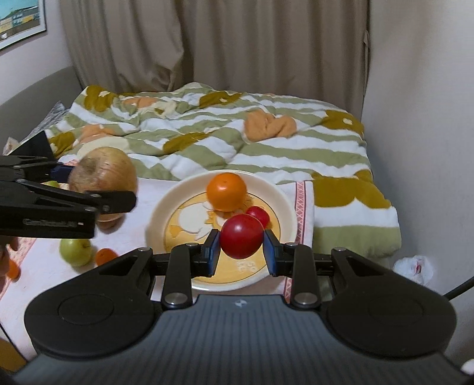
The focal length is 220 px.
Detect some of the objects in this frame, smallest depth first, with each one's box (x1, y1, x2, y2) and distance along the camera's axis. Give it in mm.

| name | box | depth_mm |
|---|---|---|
| green apple | [60, 239, 92, 267] | 234 |
| orange fruit | [95, 248, 118, 266] | 242 |
| orange fruit | [206, 172, 247, 212] | 301 |
| round plate | [146, 170, 297, 291] | 324 |
| striped blanket | [47, 83, 401, 258] | 915 |
| beige curtain | [60, 0, 368, 117] | 1088 |

